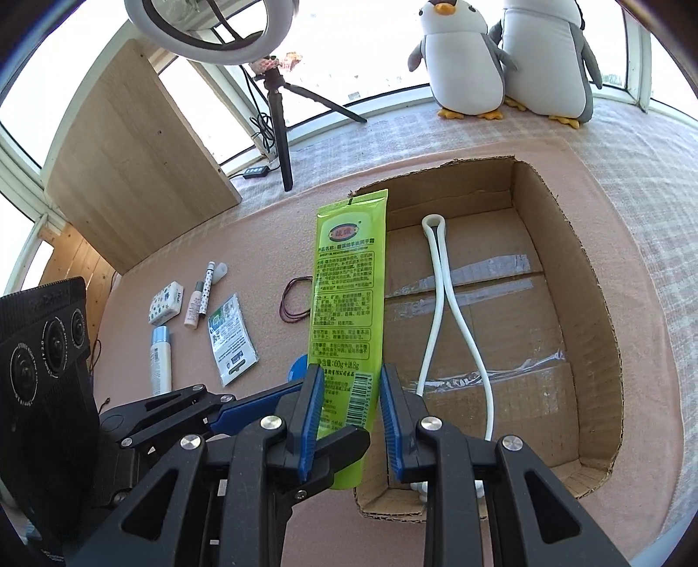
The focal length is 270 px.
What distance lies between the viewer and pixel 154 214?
44.5 cm

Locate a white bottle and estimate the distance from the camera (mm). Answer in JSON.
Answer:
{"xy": [159, 360], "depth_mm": 316}

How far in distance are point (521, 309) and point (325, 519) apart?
0.248m

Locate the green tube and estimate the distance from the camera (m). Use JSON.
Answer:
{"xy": [347, 300], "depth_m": 0.132}

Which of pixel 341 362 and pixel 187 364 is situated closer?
pixel 341 362

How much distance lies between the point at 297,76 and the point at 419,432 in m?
0.549

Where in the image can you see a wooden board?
[130, 174]

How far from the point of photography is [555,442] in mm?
137

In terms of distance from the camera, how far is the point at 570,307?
0.155 m

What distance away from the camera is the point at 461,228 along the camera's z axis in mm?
243

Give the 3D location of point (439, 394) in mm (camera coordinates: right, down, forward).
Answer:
(69, 70, 192)

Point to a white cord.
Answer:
[436, 305]

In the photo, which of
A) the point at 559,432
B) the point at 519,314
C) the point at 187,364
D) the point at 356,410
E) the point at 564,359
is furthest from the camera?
the point at 187,364

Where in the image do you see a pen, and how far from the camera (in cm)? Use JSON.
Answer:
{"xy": [207, 288], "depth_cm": 34.2}

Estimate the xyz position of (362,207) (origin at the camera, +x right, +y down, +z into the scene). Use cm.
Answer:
(0.7, -5.2, 14.0)

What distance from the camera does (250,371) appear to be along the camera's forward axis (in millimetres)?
274

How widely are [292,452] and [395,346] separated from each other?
0.534 ft

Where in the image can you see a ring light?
(210,33)

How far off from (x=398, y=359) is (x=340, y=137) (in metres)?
0.399

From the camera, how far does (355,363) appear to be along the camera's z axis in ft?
0.406

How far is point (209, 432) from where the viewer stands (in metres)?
0.117

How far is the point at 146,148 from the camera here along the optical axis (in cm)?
32.1

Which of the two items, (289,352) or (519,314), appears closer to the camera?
(519,314)
